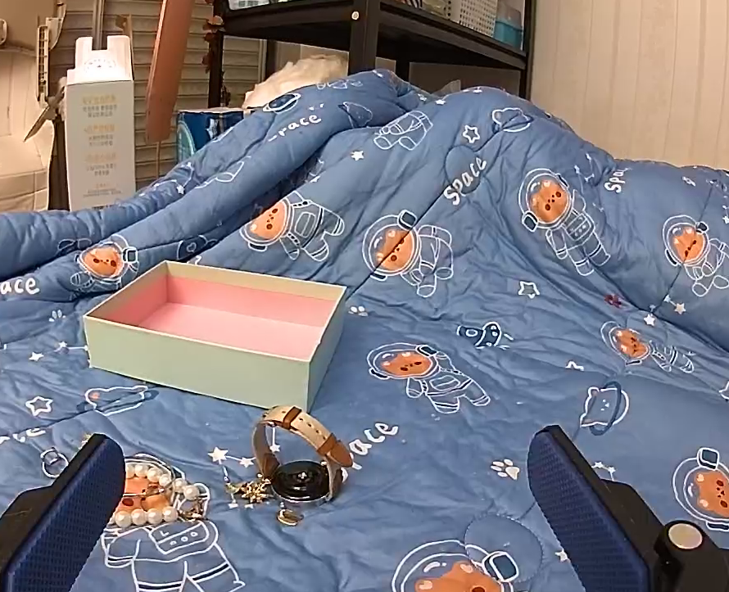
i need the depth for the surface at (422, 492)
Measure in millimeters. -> 305
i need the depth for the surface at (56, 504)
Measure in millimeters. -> 72
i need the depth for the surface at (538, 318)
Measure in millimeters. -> 542
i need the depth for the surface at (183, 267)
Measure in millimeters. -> 506
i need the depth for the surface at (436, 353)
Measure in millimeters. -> 479
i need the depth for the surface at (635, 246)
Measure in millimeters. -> 537
